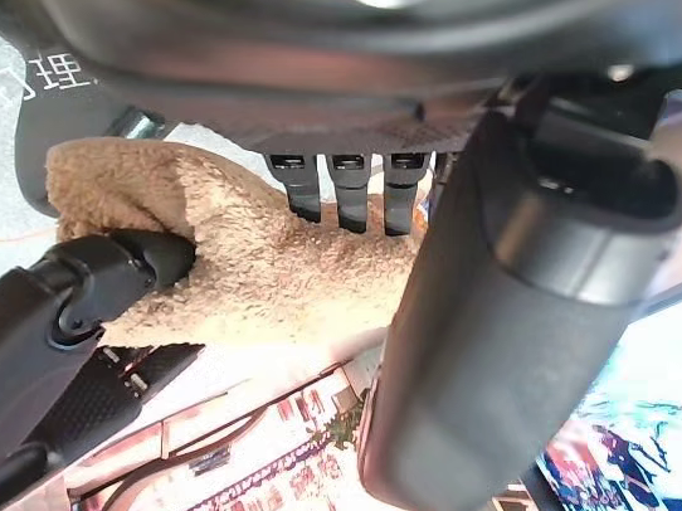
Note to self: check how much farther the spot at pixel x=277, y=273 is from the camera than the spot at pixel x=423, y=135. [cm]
around 6.0 centimeters

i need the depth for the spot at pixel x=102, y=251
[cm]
around 13.4 centimeters

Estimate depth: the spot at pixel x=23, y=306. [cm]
around 12.5 centimeters

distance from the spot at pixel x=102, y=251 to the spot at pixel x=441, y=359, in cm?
around 12.1 centimeters

